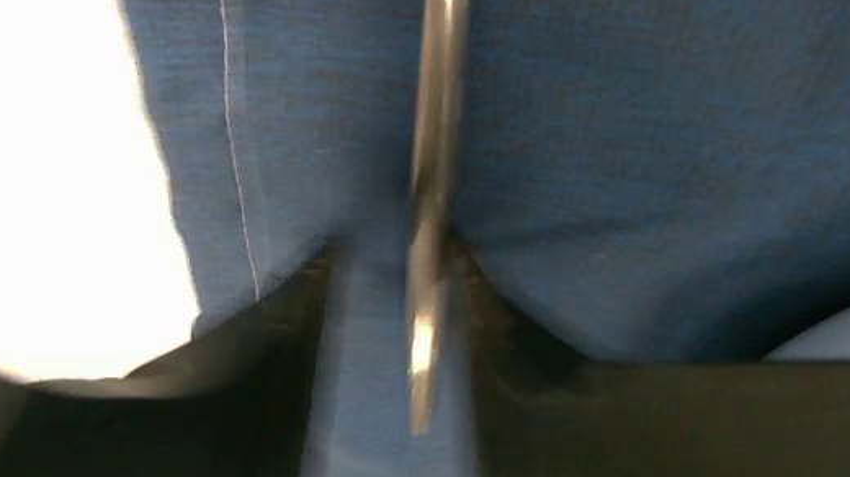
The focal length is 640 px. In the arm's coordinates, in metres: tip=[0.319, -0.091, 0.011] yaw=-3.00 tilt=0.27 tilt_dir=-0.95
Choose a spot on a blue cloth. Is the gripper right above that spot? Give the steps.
Blue cloth: pixel (703, 149)
Where the gripper would land: (393, 241)
Offset right in the picture ~ 0.061 m
Offset up in the picture ~ 0.035 m
Picture right, in the arm's axes = (cos(yaw), sin(yaw)) = (cos(-3.00), sin(-3.00)) = (-0.990, -0.141)
Picture up, in the arm's axes = (-sin(yaw), cos(yaw)) = (0.141, -0.990)
Move = offset right * picture right + offset up * picture up = 0.061 * (-0.990, -0.141) + 0.035 * (0.141, -0.990) = (-0.055, -0.043) m
New position = tip + move = (0.319, -0.091) + (-0.055, -0.043) = (0.264, -0.134) m
Distance to move = sqrt((-0.055)**2 + (-0.043)**2) = 0.070 m
Lined up (within 0.02 m)? 0.070 >= 0.02, so no
